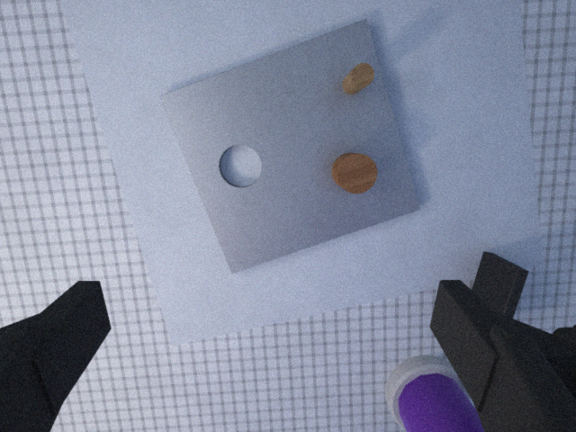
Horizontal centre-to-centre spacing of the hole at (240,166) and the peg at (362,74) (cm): 13.0
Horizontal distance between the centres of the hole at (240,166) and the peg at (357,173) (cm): 10.7
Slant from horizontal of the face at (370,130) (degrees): 0
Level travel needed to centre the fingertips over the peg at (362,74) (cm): 12.0
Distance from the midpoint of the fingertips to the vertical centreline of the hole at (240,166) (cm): 4.5
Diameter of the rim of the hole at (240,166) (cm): 4.1
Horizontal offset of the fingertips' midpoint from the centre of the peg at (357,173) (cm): 7.1
